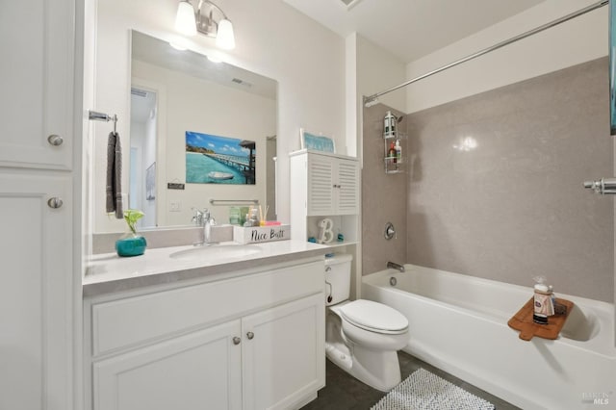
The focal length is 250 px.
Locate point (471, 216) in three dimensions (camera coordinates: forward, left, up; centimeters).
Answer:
(221, -147, -10)

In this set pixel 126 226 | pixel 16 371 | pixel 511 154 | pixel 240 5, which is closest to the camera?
pixel 16 371

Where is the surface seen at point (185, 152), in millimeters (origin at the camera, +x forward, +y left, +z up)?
(1433, 714, 305)

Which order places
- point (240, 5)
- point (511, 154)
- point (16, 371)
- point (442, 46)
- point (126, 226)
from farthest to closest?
1. point (442, 46)
2. point (511, 154)
3. point (240, 5)
4. point (126, 226)
5. point (16, 371)

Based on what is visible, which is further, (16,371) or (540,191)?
(540,191)

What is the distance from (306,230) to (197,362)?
0.95m

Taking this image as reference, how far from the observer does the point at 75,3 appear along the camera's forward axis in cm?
68

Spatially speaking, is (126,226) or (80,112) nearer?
(80,112)

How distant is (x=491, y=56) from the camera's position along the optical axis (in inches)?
82.8

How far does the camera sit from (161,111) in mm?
1364

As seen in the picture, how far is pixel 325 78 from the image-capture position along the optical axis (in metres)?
2.07

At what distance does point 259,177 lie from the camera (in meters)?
1.71

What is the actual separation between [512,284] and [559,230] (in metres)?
0.53

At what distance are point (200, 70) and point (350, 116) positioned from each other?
1227 mm

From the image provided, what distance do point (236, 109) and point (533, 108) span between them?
7.32ft

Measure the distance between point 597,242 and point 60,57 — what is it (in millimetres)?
2842

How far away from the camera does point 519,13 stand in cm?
194

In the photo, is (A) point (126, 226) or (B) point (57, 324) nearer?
(B) point (57, 324)

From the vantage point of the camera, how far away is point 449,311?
165 centimetres

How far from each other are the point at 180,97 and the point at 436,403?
7.42ft

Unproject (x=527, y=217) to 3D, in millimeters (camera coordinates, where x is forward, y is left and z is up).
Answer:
(1921, -1716, -101)

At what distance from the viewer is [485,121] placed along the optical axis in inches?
83.8

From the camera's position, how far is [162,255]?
1146mm
